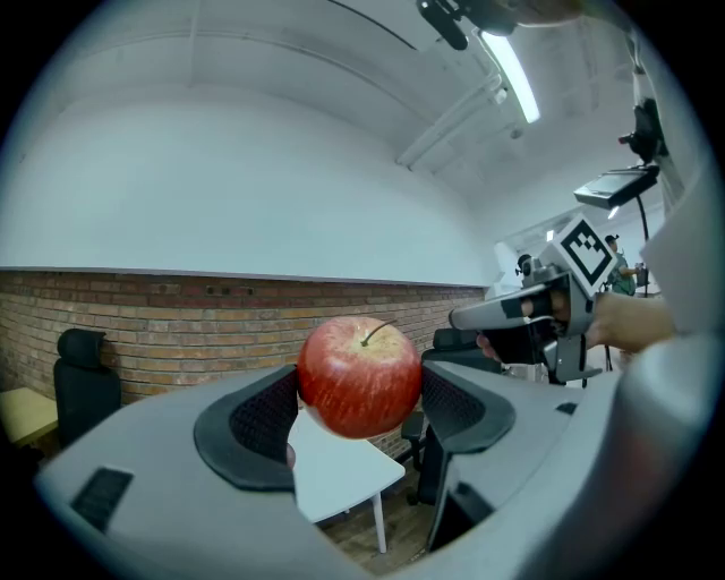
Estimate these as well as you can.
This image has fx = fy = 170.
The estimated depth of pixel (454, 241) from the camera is 185.2 centimeters.
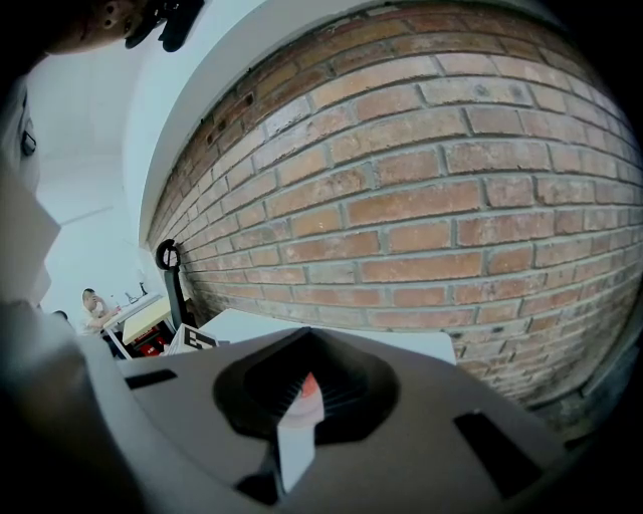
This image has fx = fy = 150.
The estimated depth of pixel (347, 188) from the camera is 25.1 centimeters.
